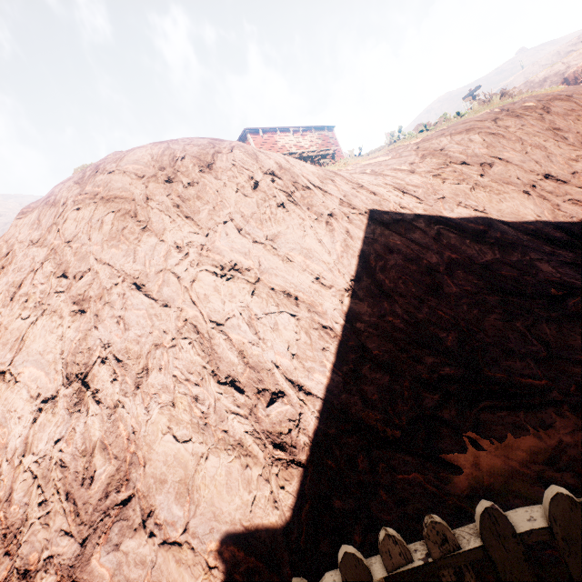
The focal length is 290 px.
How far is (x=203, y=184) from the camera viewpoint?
576 centimetres

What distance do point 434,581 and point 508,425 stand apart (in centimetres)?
155

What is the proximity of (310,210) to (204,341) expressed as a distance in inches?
121

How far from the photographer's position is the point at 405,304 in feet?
13.9

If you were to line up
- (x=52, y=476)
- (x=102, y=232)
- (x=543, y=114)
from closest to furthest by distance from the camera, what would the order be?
(x=52, y=476)
(x=102, y=232)
(x=543, y=114)

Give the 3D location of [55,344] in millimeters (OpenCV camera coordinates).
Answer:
(-3462, 783, 4285)

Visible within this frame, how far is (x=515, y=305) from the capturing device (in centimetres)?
412

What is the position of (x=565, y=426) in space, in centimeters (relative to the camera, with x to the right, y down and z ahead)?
(244, 121, 259)

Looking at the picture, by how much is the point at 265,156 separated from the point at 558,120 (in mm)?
7459

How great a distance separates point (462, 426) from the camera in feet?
9.60

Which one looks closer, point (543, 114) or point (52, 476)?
point (52, 476)

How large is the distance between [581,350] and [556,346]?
22 cm

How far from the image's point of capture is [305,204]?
5.50 metres

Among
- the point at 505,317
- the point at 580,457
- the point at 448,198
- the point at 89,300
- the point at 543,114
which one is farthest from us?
the point at 543,114

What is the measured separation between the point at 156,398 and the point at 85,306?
7.29 feet

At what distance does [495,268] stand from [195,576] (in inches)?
216

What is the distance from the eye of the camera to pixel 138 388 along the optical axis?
3.59m

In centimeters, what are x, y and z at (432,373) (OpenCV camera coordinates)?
(167, 97, 345)

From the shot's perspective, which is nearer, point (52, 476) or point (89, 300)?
point (52, 476)

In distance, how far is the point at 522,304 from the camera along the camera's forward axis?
4.14 m

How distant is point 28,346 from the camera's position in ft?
14.4

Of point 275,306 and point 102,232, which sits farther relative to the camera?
point 102,232

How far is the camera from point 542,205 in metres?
5.89
